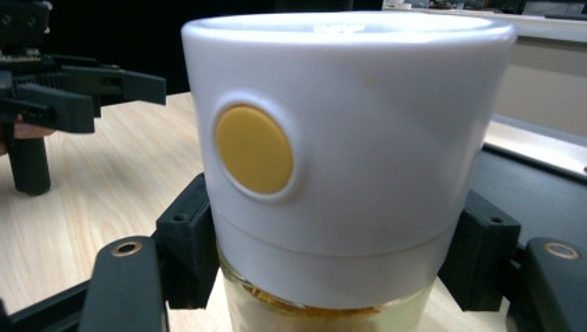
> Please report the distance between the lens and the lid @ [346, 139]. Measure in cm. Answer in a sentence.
That's 4.9 cm.
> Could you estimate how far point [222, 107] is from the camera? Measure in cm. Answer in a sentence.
I'd say 5.4 cm.
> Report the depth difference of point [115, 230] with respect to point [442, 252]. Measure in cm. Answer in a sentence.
Depth difference is 17.7 cm.
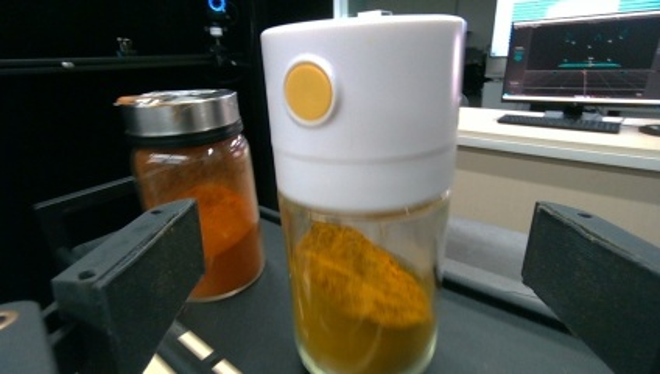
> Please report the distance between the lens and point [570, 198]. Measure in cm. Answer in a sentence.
That's 129.0 cm.
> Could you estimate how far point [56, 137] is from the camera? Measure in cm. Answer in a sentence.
I'd say 101.4 cm.
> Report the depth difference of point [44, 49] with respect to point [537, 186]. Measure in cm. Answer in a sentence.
Depth difference is -39.8 cm.
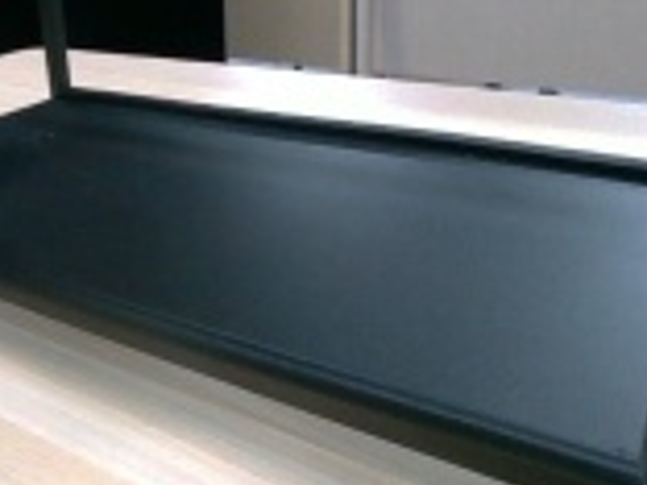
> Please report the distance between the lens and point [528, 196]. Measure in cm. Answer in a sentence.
That's 39.0 cm.
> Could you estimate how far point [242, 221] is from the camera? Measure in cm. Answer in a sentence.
I'd say 36.3 cm.
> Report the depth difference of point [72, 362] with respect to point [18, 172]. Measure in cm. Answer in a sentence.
Depth difference is -14.3 cm.
